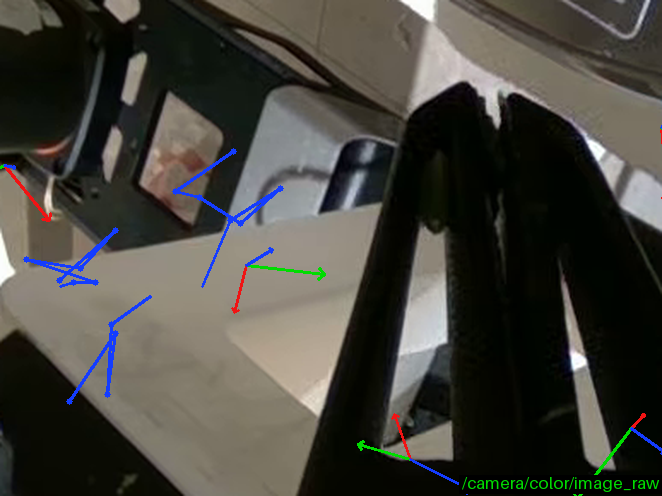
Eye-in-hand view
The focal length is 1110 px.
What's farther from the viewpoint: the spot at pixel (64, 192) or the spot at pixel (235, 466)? the spot at pixel (64, 192)
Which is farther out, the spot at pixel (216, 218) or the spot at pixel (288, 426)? the spot at pixel (216, 218)
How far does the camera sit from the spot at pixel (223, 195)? about 0.557 metres
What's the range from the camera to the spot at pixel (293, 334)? about 0.320 metres
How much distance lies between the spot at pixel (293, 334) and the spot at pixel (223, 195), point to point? about 0.246 metres
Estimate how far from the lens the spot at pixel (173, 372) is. about 0.284 metres
